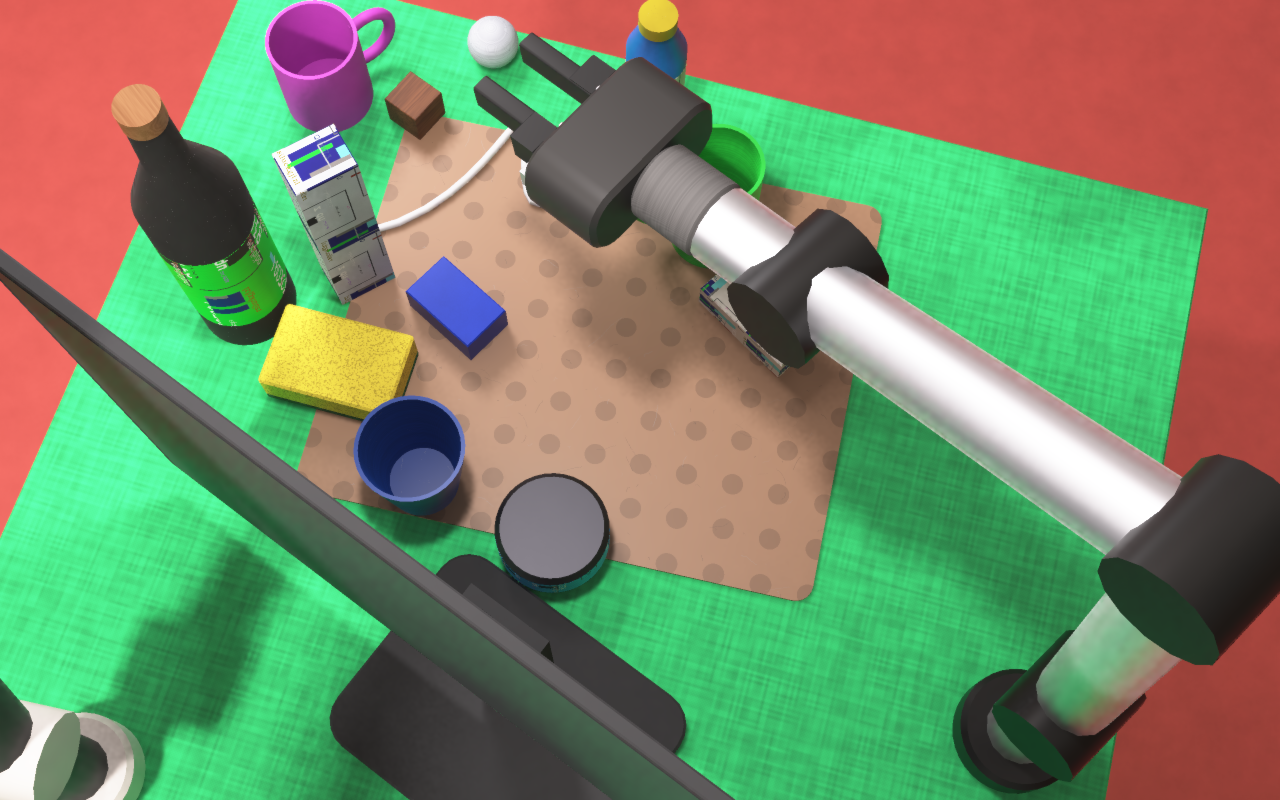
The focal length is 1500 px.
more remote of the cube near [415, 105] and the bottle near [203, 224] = cube
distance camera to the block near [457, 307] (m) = 1.16
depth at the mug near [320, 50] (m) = 1.26
